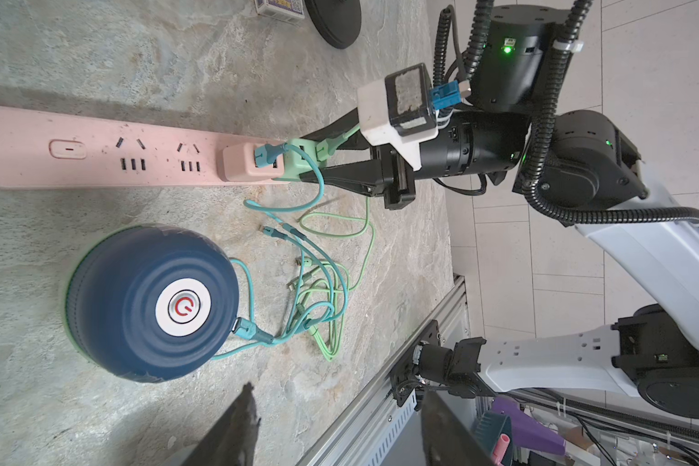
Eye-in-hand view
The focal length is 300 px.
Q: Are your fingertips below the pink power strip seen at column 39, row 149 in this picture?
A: Yes.
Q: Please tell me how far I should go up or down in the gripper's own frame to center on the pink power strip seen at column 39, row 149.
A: 45 mm up.
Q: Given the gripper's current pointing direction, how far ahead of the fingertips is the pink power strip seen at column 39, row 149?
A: 125 mm.
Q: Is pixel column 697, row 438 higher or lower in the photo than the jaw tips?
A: Lower.
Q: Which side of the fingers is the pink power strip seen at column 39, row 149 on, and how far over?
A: 184 mm to the left.
